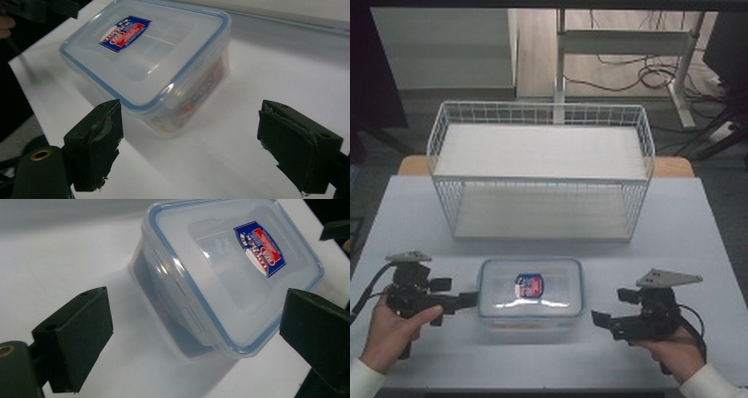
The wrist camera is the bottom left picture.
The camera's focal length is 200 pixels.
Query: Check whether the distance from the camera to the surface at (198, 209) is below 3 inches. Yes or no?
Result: No
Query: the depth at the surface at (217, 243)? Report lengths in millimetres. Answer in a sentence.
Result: In this image, the depth of the surface at (217, 243) is roughly 150 millimetres.
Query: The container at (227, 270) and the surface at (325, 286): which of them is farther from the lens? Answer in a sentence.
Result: Of the container at (227, 270) and the surface at (325, 286), the one farther from the camera is the surface at (325, 286).
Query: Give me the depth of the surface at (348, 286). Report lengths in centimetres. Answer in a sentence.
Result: The camera is separated from the surface at (348, 286) by 40.8 centimetres.
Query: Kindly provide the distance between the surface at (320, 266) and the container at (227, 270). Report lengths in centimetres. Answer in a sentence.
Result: In the real scene, the surface at (320, 266) and the container at (227, 270) are separated by 15.4 centimetres, point to point.
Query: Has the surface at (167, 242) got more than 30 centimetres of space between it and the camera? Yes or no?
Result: No
